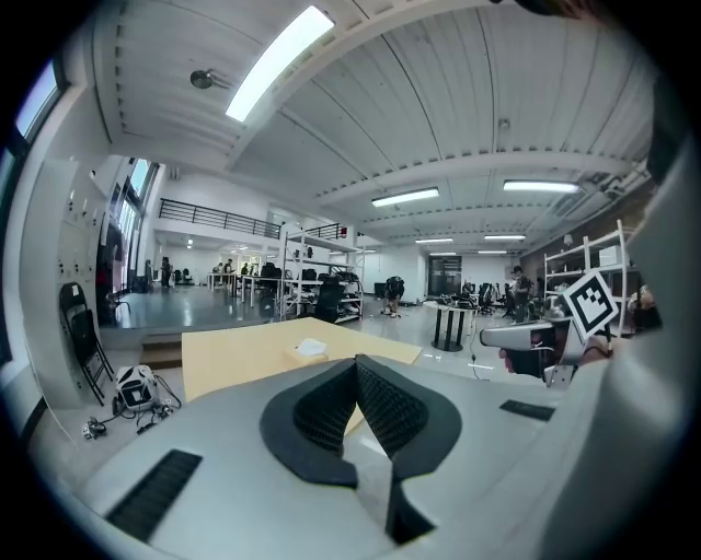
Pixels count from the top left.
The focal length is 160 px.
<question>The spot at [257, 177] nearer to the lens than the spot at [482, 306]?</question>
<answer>yep</answer>
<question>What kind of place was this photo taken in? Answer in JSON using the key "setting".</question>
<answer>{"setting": "large indoor workshop or lab space"}</answer>
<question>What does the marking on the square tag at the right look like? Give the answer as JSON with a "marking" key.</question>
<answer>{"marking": "black and white blocky marker pattern"}</answer>
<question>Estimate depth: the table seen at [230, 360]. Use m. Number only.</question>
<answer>0.56</answer>
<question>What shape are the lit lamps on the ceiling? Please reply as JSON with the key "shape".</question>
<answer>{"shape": "long rectangle"}</answer>
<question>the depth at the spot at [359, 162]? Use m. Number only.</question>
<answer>2.09</answer>
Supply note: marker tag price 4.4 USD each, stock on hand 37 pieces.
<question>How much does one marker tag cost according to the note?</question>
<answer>4.4 USD</answer>
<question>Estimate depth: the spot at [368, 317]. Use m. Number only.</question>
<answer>4.39</answer>
